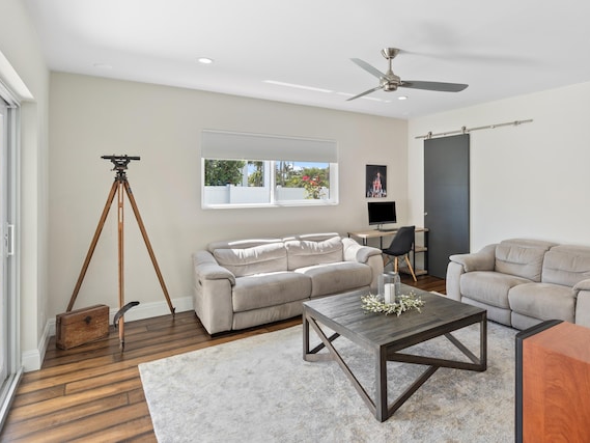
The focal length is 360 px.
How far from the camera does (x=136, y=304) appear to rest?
350 centimetres

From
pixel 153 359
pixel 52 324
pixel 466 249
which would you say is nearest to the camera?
pixel 153 359

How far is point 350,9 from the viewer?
238 centimetres

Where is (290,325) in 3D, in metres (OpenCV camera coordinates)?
(-0.04, 1.07, 3.72)

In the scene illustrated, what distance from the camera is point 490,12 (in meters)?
2.38

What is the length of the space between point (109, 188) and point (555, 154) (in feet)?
16.4

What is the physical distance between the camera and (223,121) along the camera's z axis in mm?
4411

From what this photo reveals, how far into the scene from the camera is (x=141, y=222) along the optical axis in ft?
11.8

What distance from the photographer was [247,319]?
11.7 ft

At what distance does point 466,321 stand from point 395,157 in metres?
3.78

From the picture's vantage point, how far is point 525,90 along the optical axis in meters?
4.19

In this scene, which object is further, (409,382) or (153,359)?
(153,359)

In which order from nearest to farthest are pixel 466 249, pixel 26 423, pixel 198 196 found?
pixel 26 423, pixel 198 196, pixel 466 249

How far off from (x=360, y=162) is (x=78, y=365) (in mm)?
4314

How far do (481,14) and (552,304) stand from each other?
2.50m

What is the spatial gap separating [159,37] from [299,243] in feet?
8.85

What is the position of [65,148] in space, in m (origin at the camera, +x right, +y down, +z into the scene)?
(-2.28, -0.72, 3.63)

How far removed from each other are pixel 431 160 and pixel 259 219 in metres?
2.89

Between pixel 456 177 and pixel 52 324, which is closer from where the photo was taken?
pixel 52 324

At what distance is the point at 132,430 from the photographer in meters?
2.11

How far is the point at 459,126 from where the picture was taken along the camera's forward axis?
17.0 feet

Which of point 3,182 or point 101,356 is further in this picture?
point 101,356

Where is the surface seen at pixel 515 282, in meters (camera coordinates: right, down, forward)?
(2.27, 0.63, 3.64)
